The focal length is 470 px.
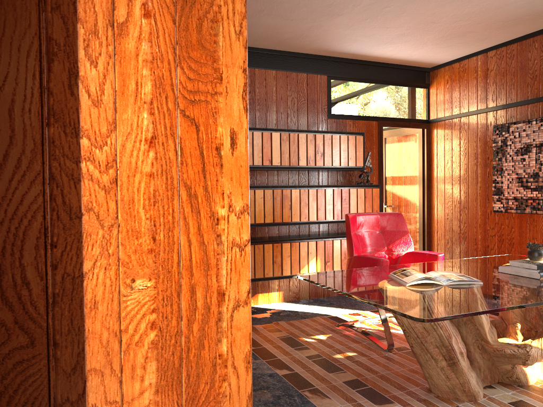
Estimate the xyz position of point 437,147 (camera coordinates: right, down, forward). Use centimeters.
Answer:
(194, -66, 548)

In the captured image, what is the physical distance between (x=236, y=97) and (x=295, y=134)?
11.7 ft

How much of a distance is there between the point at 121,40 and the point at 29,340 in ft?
1.90

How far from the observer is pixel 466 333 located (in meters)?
2.64

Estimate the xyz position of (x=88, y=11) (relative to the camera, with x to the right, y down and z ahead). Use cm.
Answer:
(-34, -36, 87)

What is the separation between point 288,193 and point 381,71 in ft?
6.33

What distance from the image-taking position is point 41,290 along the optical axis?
2.79 ft

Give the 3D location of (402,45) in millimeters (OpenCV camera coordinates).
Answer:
(1300, -1567, 4656)

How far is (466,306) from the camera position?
2.06 meters

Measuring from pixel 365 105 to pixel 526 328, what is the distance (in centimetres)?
307

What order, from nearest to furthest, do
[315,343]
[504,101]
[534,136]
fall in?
1. [315,343]
2. [534,136]
3. [504,101]

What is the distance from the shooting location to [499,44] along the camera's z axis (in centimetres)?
465

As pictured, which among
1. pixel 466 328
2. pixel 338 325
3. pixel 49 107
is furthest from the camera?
pixel 338 325

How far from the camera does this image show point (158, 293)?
3.07ft

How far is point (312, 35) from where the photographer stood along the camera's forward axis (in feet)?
14.2

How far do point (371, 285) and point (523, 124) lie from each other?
284 cm

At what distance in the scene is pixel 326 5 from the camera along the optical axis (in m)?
3.63

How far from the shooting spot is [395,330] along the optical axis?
3.82 metres

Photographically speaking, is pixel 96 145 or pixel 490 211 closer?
pixel 96 145

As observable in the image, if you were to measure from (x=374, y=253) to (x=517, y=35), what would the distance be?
250 cm

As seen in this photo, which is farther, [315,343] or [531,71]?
[531,71]

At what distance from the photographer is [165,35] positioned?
931mm

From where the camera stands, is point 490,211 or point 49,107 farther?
point 490,211
